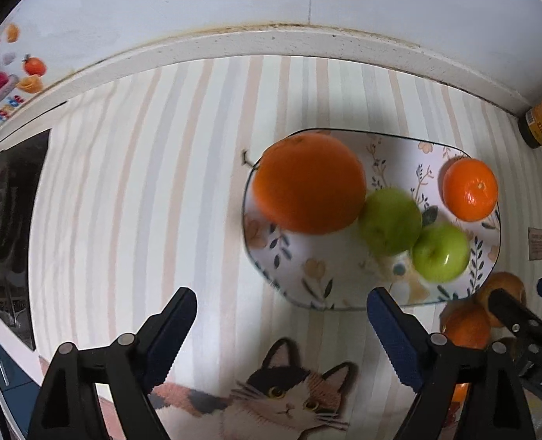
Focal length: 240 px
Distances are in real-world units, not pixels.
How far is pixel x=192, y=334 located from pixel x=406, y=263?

21.6 cm

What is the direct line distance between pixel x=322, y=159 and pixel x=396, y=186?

11.1 cm

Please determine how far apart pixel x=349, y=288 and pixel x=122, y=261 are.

23.3 cm

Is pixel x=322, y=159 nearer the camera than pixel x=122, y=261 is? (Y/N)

Y

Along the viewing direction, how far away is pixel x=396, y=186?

20.9 cm

